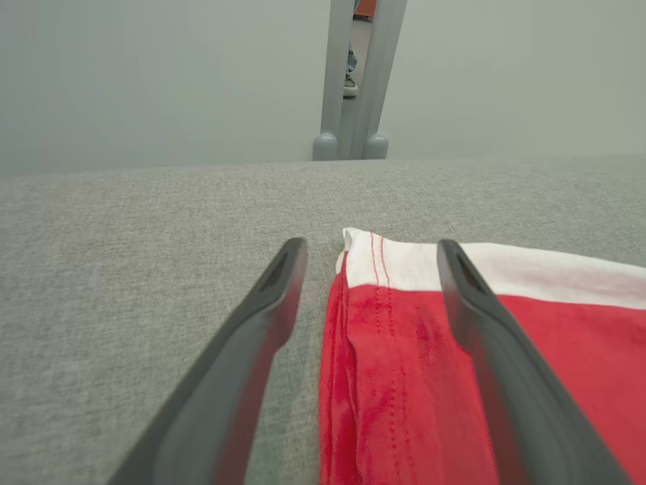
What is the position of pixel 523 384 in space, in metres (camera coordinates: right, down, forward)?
(0.038, 0.027, 0.059)

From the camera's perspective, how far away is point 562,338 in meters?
0.118

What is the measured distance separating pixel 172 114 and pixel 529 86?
58.0 centimetres

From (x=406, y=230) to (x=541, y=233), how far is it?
8.8 cm

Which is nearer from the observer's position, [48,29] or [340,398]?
[340,398]

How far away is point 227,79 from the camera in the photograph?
424 millimetres

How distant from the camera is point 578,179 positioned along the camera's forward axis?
0.254 meters

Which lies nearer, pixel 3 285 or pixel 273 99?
pixel 3 285

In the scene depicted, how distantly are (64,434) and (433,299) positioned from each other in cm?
12.5

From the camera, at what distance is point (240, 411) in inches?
2.61

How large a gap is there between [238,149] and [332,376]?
1.451 feet

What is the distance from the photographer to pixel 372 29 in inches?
16.15

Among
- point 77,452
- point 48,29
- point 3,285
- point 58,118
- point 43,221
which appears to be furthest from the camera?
point 58,118

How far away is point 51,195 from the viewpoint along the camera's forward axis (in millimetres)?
178

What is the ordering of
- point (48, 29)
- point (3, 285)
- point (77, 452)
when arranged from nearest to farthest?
point (77, 452) → point (3, 285) → point (48, 29)

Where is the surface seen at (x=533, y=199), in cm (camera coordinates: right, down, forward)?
(14.9, -3.1, 21.6)

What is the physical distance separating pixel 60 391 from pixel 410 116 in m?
0.534

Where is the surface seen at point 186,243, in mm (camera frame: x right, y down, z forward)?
(-61, 0, 156)

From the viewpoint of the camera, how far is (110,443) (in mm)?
98

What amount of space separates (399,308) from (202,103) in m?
0.418

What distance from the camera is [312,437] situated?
0.333 ft

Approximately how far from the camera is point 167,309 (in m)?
0.130

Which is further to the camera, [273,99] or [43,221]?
[273,99]
